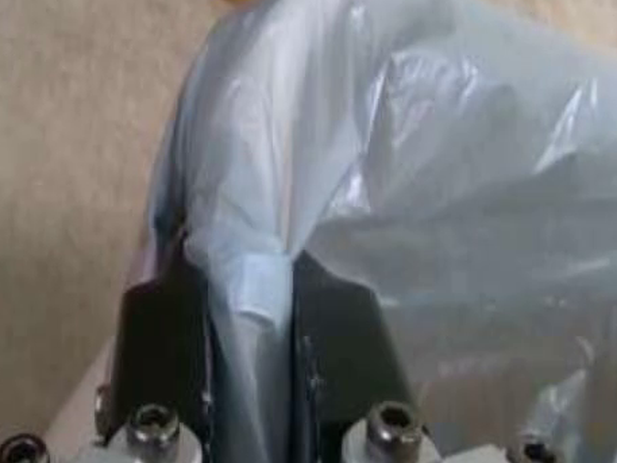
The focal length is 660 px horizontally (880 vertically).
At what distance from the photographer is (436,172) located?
0.161m

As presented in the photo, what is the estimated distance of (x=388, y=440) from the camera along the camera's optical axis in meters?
0.087

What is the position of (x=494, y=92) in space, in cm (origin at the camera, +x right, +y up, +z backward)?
(4.0, 2.3, -15.7)

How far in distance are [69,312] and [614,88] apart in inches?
10.97

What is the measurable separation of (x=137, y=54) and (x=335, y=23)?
0.327 m

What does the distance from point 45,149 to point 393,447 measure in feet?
1.098

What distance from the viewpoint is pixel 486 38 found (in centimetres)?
15.2

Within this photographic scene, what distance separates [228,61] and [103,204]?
0.282 metres

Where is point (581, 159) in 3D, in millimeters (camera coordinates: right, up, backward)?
(64, 13, -173)

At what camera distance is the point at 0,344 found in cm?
32.0

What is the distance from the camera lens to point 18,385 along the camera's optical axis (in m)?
0.320

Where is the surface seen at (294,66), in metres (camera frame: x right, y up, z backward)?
(-0.003, 0.024, -0.128)

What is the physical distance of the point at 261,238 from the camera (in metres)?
0.113

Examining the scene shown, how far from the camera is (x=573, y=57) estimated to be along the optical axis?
0.162 meters

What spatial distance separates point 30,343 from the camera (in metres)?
0.330

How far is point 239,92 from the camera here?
0.119 meters

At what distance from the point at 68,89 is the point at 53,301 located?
0.353 ft
